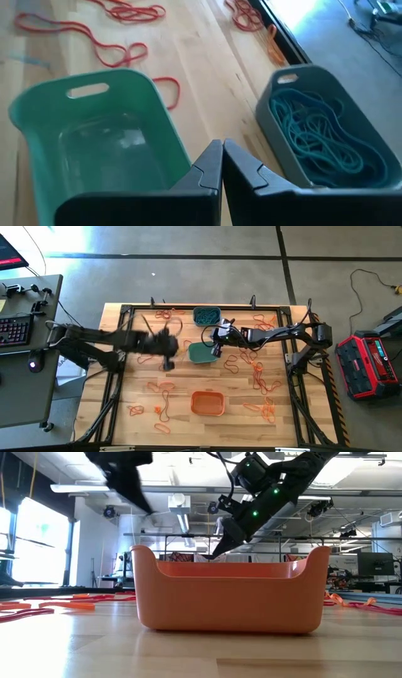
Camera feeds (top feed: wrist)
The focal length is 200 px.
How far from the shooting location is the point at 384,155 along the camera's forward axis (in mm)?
212

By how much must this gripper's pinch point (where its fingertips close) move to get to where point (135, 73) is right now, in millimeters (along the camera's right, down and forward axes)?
(-72, -54, 72)

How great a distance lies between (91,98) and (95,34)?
129 millimetres

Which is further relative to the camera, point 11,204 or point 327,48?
point 327,48

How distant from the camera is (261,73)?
31.2cm

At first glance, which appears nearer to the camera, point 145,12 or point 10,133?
point 10,133

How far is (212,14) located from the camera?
1.164ft

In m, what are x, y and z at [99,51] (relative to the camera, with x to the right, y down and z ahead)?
(-0.132, -0.079, 0.256)

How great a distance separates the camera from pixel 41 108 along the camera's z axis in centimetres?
16.1

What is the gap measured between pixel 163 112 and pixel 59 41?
0.186 m

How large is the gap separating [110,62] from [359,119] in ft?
0.993

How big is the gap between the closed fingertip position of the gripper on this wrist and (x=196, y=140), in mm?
122

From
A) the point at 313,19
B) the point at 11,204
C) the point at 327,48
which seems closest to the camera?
the point at 11,204

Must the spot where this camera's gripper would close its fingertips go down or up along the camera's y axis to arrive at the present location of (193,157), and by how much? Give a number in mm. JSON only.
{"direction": "down", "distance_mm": 28}

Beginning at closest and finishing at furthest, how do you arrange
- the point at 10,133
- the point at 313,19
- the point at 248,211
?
the point at 248,211 → the point at 10,133 → the point at 313,19

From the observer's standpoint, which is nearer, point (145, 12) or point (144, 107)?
point (144, 107)

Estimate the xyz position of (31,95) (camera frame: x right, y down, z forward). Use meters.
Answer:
(-0.130, -0.014, 0.151)

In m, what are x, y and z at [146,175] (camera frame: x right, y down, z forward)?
(-0.056, 0.059, 0.193)

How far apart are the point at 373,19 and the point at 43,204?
3.412 meters

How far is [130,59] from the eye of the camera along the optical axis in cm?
26.0

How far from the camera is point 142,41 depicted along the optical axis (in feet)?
0.926

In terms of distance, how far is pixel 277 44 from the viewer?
0.356m

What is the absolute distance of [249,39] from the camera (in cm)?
34.5

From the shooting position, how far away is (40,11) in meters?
0.263

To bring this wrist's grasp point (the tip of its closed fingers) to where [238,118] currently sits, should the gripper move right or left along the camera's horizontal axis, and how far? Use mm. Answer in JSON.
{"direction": "right", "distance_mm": 33}

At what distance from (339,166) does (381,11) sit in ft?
10.856

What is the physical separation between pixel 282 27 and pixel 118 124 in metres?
0.313
